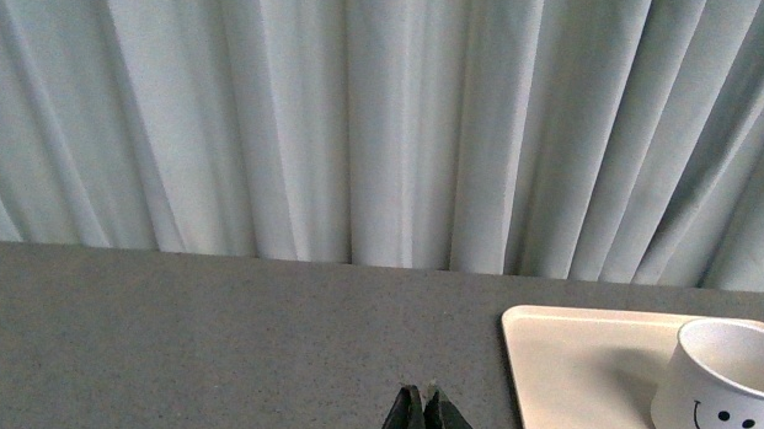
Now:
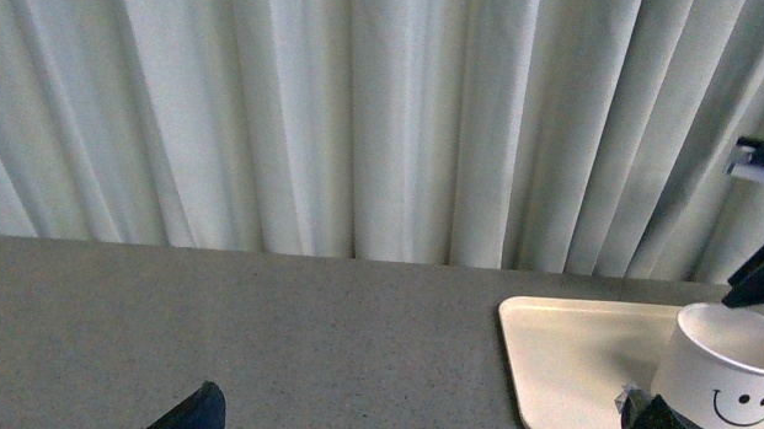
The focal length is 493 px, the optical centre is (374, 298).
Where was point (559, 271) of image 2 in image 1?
[563, 276]
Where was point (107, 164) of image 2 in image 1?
[93, 166]
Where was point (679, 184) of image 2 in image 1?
[690, 188]
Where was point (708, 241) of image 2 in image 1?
[718, 246]
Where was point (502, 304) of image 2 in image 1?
[505, 313]
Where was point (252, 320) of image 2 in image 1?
[244, 331]
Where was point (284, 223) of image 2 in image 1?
[278, 227]
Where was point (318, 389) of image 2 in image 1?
[311, 407]
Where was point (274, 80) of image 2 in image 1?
[266, 79]
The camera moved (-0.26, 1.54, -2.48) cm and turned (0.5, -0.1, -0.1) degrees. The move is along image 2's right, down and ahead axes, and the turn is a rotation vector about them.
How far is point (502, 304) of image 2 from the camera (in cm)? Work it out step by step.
In image 1: (505, 313)
Lens distortion: small
Corrected for the turn = (505, 313) rotated by (-0.5, 0.1, 0.1) degrees = (506, 318)
Disparity in y = 318 - 304 = 14 px
Pixels from centre = 318 - 298 = 20 px
Depth = (focal length * move down - pixels from centre * move ahead) / disparity = (493 * 1.54 - 20 * (-2.48)) / 14 = (759.22 - (-49.6)) / 14 = 808.82 / 14 = 57.8 cm
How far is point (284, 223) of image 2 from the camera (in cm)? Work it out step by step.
In image 1: (278, 227)
Lens distortion: small
Corrected for the turn = (278, 227) rotated by (-0.5, 0.1, 0.1) degrees = (279, 231)
Disparity in y = 231 - 223 = 8 px, too small to triangulate
Depth ≈ 66.5 cm
